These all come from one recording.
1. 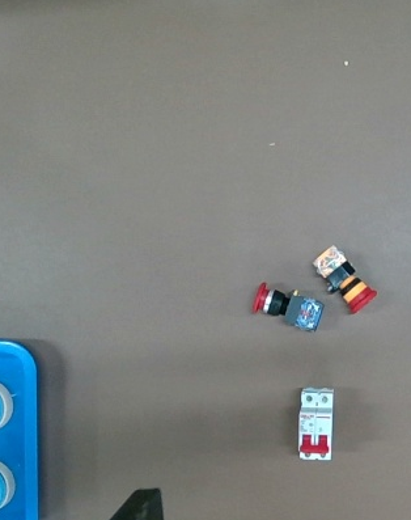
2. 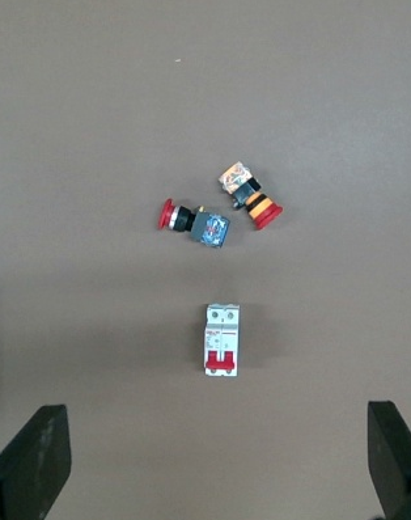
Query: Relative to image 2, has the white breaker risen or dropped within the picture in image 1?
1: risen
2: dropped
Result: 2
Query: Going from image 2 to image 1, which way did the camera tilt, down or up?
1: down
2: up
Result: 2
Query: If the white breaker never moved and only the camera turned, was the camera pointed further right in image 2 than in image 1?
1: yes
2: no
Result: 1
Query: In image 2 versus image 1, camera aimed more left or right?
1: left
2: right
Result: 2
